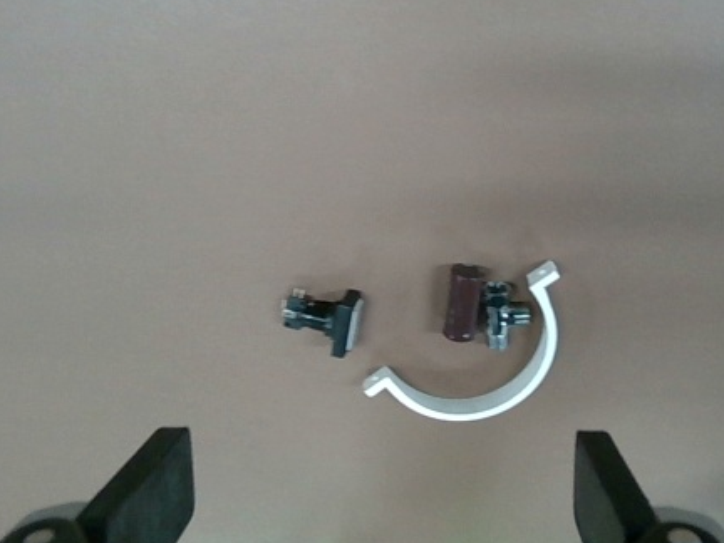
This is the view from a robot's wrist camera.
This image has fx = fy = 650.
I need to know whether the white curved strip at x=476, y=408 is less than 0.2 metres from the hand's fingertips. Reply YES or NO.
NO
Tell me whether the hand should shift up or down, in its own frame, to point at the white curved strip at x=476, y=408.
It's down.
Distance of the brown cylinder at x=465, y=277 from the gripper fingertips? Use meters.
Close to 0.373 metres.
